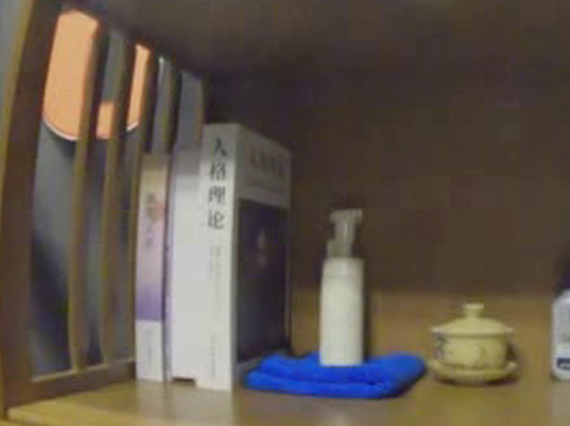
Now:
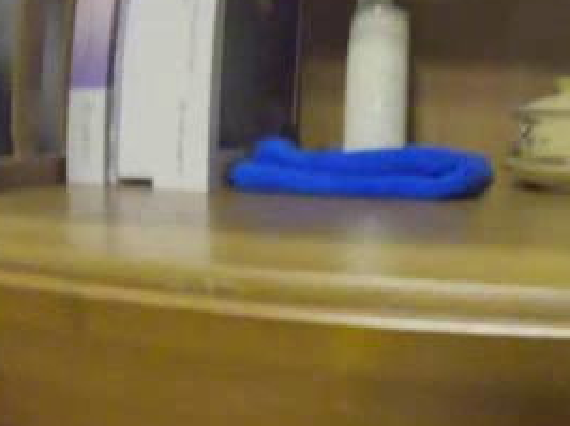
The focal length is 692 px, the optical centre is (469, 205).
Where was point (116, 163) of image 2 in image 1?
[170, 369]
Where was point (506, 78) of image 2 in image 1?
[433, 301]
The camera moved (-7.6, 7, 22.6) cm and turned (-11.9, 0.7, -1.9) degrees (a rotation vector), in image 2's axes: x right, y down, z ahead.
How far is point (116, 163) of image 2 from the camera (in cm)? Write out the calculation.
Same point in image 1: (170, 369)
Lens distortion: too large to triangulate
Depth by eye ≈ 37.1 cm
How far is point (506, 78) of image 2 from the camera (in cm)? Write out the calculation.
Same point in image 1: (433, 301)
Lens distortion: too large to triangulate
Depth by eye ≈ 50.5 cm
